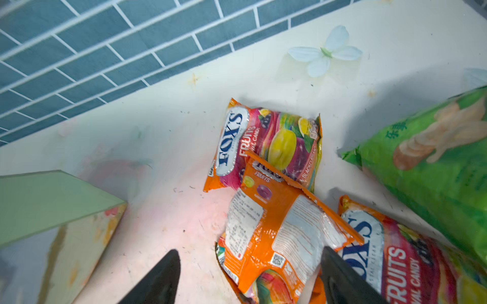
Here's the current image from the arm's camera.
Query: which way does the orange packet @ (276, 231) move in the image to get to the fruit-candy packet @ (265, 147), up or down?
Result: up
Query: The fruit-candy packet @ (265, 147) stays put; to reach it, must the green packet @ (434, 163) move farther from the camera or closer to it?
Result: farther
Query: If the robot picked up the orange packet @ (276, 231), would it need to carry it left or right to reach the green packet @ (434, 163)?
Result: right
Query: From the viewpoint of the camera, is the green packet @ (434, 163) to the right or left of the fruit-candy packet @ (265, 147)?
Result: right
Query: What's the vertical direction in the image for the gripper to retreat from the green packet @ (434, 163)?
Result: down
